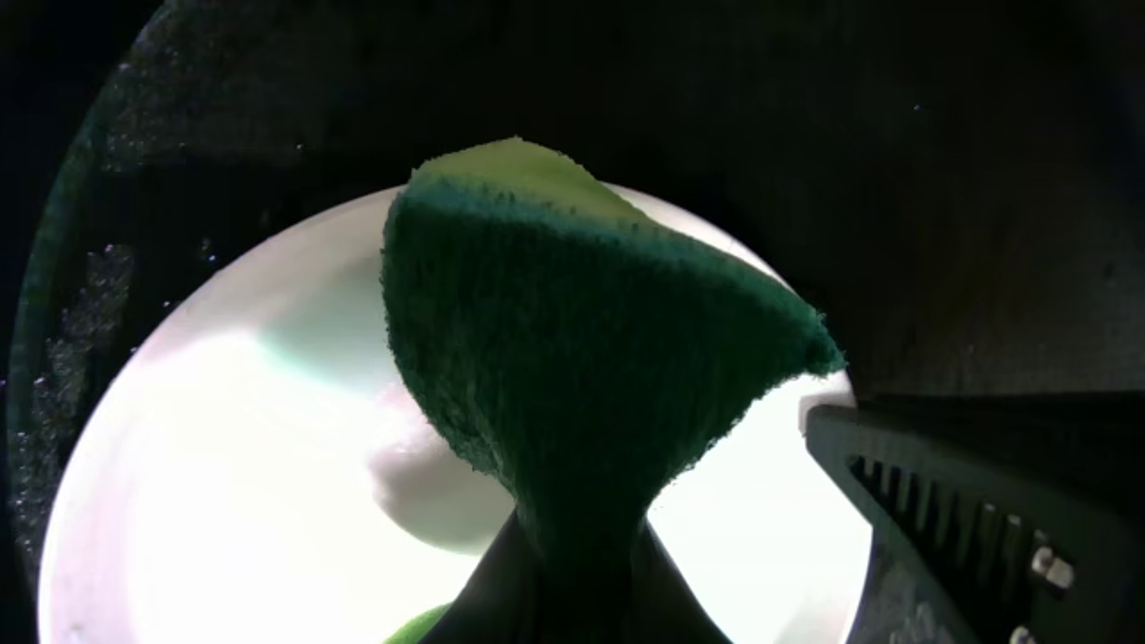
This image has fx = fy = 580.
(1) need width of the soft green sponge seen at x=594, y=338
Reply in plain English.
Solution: About 55 millimeters across.
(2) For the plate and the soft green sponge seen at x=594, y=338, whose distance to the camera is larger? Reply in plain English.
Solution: Looks like the plate.
